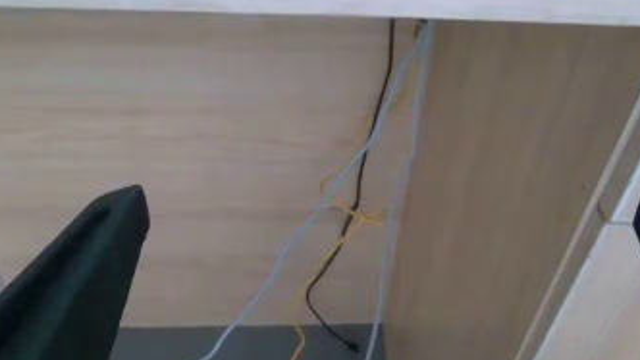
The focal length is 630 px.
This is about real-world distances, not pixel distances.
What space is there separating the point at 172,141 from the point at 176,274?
0.308 m

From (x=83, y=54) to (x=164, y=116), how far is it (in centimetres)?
12.9

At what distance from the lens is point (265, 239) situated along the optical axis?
108.0 cm

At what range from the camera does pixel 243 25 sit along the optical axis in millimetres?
818

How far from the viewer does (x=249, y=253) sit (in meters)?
1.103

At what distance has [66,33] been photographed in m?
0.821

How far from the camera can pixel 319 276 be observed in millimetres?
1151

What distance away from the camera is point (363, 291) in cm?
117.6

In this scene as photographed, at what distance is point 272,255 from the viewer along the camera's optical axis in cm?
110.8

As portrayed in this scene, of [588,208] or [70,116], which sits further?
[70,116]

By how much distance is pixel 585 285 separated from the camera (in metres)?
0.439

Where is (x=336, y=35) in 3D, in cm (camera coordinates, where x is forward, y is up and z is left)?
(82.2, 18.1, -2.1)

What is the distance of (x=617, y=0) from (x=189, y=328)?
1.080 m

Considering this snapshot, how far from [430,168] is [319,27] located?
0.749 feet

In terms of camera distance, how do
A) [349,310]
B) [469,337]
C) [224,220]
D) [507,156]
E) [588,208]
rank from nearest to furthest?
[588,208]
[507,156]
[469,337]
[224,220]
[349,310]

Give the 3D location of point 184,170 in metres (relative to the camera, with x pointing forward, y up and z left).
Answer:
(0.975, 0.012, 0.203)

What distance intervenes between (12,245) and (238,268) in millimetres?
375

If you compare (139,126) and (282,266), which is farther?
(282,266)

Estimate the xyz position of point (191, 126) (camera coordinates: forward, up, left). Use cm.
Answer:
(91.7, 7.4, 18.0)

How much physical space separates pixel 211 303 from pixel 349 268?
10.99 inches

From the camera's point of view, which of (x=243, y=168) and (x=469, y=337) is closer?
(x=469, y=337)

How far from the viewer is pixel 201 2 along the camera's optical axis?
0.295 meters

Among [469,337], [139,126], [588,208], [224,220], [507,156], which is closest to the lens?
[588,208]
